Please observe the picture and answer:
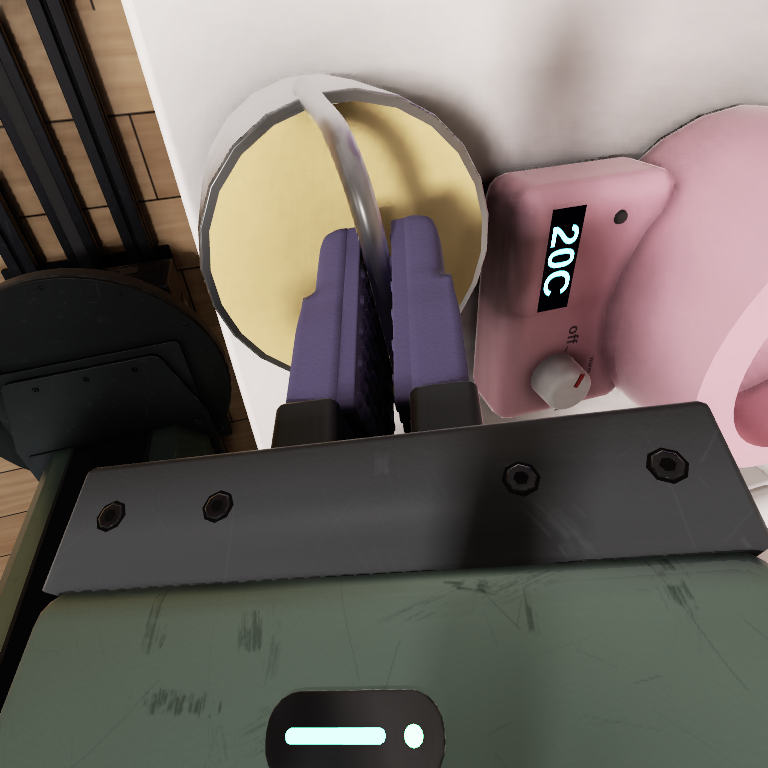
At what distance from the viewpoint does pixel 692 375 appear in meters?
0.186

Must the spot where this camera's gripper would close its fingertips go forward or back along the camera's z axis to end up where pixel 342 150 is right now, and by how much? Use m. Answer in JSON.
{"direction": "back", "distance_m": 0.031}

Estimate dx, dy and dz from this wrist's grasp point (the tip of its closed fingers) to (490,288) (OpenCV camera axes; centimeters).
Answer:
(4.8, -1.7, 9.4)

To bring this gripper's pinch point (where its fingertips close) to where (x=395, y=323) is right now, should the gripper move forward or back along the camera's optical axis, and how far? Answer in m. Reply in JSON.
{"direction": "back", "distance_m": 0.036}

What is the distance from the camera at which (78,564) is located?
69 millimetres

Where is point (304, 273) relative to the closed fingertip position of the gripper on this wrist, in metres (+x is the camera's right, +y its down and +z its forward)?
(-0.026, -0.006, 0.018)

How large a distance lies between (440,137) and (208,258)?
0.074 m

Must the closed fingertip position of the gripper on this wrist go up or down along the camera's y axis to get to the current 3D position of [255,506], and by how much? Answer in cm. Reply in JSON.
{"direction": "down", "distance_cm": 4.6}

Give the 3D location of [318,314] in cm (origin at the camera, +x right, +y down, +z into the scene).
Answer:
(-1.3, -1.4, 9.8)

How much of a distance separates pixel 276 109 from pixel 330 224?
1.26 inches

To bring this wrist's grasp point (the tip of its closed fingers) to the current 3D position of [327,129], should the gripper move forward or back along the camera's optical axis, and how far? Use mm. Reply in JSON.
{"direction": "back", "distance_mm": 29}

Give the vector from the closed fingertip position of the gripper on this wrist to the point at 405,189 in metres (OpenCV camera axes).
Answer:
(0.004, -0.029, 0.012)

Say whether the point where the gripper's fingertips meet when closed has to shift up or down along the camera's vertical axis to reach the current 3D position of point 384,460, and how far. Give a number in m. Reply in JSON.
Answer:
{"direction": "down", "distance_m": 0.039}

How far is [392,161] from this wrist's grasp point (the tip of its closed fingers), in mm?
35

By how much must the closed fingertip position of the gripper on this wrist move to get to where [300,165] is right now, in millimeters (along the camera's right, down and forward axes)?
(-25, -31, 0)

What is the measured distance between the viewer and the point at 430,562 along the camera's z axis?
0.059 metres

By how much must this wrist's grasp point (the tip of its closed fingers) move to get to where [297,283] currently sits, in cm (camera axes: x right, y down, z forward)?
(-2.9, -0.3, 1.9)

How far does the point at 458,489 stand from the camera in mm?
63

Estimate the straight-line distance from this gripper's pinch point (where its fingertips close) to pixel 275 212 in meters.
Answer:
0.039

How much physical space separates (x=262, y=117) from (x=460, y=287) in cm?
8.0
